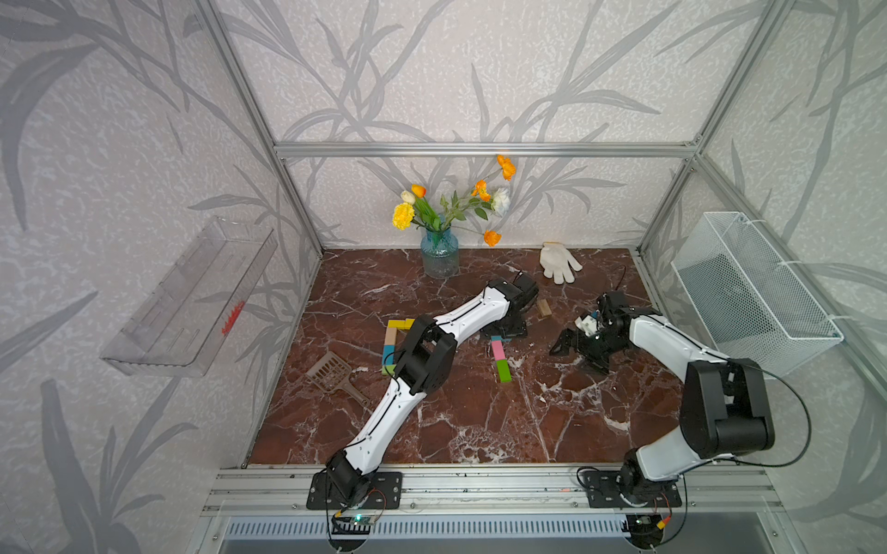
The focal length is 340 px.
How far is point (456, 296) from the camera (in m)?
1.10
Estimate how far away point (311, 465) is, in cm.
79.4
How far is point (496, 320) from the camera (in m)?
0.74
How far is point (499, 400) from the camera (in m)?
0.89
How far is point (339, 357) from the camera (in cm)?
94.3
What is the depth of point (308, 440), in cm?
82.6
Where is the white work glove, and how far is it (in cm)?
(556, 262), 118.6 cm
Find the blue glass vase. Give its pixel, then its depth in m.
(441, 245), 1.108 m
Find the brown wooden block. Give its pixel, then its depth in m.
(544, 310), 1.051 m
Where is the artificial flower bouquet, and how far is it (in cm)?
(417, 209), 101.6 cm
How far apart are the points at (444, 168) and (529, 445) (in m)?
0.80
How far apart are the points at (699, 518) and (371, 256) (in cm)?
113.3
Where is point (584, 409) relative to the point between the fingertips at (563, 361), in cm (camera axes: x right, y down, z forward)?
4.8, 11.8, -1.7
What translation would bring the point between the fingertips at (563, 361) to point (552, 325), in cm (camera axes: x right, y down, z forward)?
0.6, -7.4, 14.1
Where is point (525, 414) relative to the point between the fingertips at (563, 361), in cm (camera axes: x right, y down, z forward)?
-10.5, 12.7, -2.7
